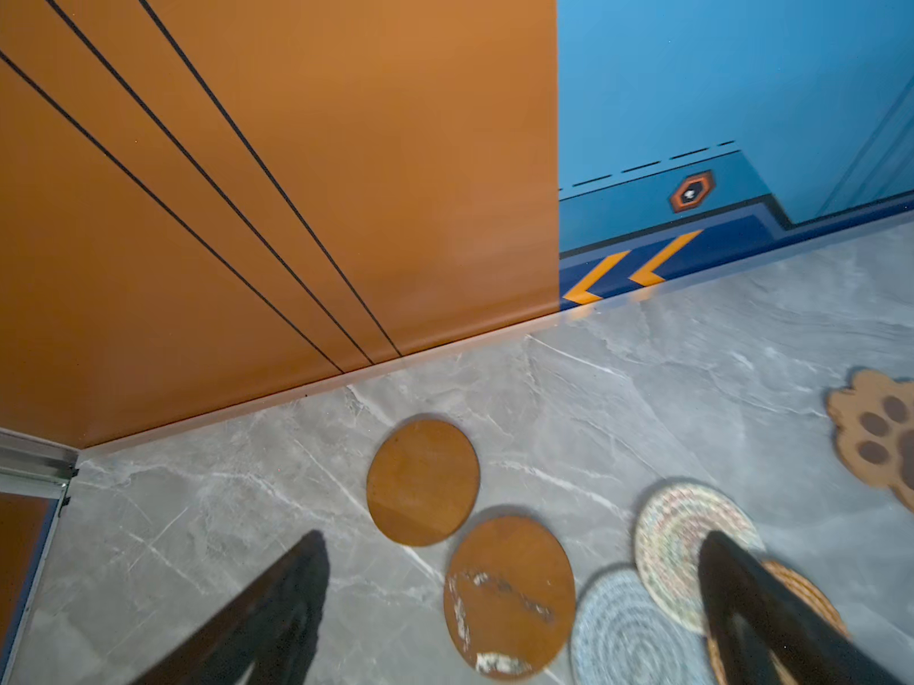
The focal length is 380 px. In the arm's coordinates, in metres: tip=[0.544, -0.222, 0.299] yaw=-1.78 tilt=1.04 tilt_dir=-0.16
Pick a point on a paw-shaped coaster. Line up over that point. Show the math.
Paw-shaped coaster: at (907, 450)
Where the gripper would land: (539, 586)
Offset right in the picture ~ 0.329 m
Offset up in the picture ~ 0.091 m
Picture right, in the arm's axes = (cos(yaw), sin(yaw)) = (cos(-1.78), sin(-1.78)) = (-0.208, -0.978)
Picture up, in the arm's axes = (-sin(yaw), cos(yaw)) = (0.978, -0.208)
Move = offset right * picture right + offset up * picture up = 0.329 * (-0.208, -0.978) + 0.091 * (0.978, -0.208) = (0.021, -0.341) m
Goal = tip + move = (0.544, -0.222) + (0.021, -0.341) = (0.565, -0.563) m
Distance to move = sqrt(0.021**2 + (-0.341)**2) = 0.342 m
Lined up before the move (within 0.02 m)? 0.342 >= 0.02, so no
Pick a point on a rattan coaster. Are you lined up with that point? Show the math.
Rattan coaster: at (686, 510)
Where the gripper would land: (539, 586)
Offset right in the picture ~ 0.130 m
Offset up in the picture ~ 0.051 m
Picture right, in the arm's axes = (cos(yaw), sin(yaw)) = (cos(-1.78), sin(-1.78)) = (-0.208, -0.978)
Picture up, in the arm's axes = (-sin(yaw), cos(yaw)) = (0.978, -0.208)
Move = offset right * picture right + offset up * picture up = 0.130 * (-0.208, -0.978) + 0.051 * (0.978, -0.208) = (0.023, -0.138) m
Goal = tip + move = (0.544, -0.222) + (0.023, -0.138) = (0.567, -0.360) m
Distance to move = sqrt(0.023**2 + (-0.138)**2) = 0.140 m
Lined up (within 0.02 m)? 0.140 >= 0.02, so no
